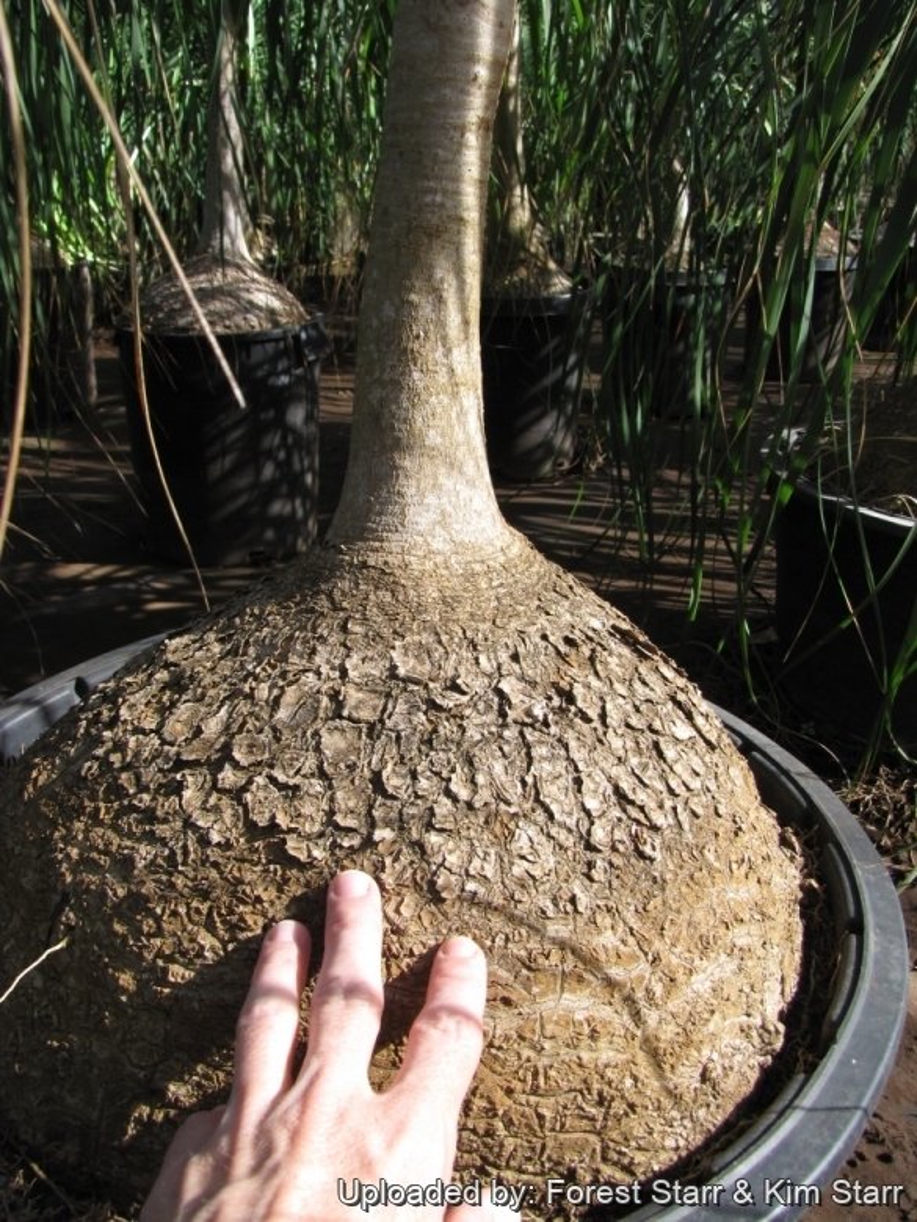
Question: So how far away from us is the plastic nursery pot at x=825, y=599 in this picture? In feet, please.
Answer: 8.1 feet

